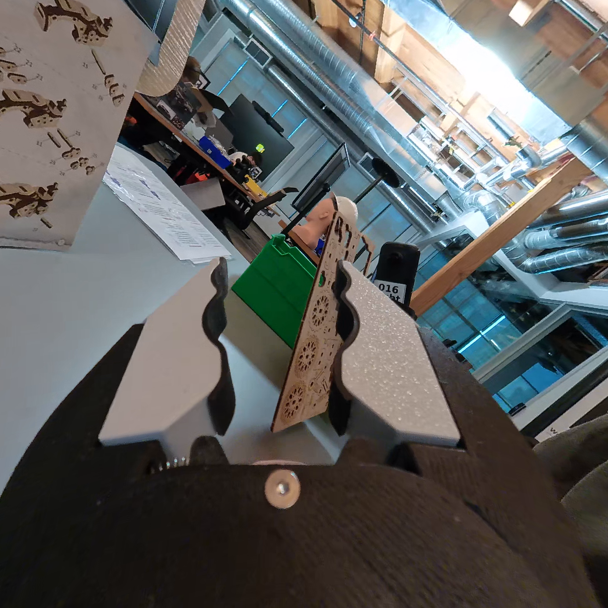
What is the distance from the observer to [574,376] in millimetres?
2647

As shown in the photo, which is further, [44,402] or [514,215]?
[514,215]

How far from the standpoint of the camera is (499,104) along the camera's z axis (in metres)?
2.321

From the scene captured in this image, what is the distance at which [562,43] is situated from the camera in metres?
2.385

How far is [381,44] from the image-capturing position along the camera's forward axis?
130.87 inches

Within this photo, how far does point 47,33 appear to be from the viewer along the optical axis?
138 mm

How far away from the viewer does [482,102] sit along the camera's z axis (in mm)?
3401

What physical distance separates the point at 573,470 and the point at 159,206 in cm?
59.7

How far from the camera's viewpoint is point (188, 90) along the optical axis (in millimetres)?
1964

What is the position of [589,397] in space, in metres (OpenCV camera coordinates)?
(0.626, 0.201, 0.712)

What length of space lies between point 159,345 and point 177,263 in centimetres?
30.2

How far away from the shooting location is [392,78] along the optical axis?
169.96 inches

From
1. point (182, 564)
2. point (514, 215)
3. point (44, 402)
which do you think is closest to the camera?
point (182, 564)

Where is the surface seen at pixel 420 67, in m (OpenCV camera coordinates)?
(1.514, -3.139, 3.812)

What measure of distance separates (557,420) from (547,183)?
2697 millimetres

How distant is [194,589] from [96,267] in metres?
0.249

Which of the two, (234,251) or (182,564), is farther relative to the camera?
(234,251)

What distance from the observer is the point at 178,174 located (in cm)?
298.1

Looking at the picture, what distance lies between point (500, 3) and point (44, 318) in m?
3.914

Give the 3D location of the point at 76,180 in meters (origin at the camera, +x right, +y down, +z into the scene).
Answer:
(-0.155, -0.085, 0.186)

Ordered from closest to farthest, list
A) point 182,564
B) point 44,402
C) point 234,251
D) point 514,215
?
point 182,564 < point 44,402 < point 234,251 < point 514,215

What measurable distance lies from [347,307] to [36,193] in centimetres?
20.3

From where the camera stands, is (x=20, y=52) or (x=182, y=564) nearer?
(x=182, y=564)
